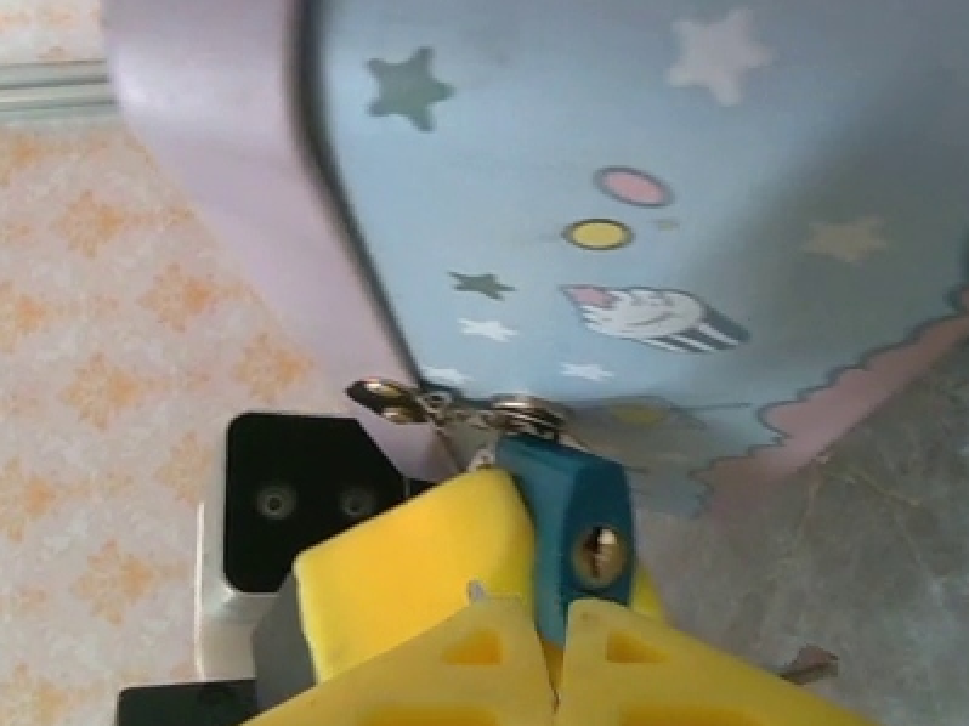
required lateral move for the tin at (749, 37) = Right
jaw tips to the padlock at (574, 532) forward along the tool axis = 2.5cm
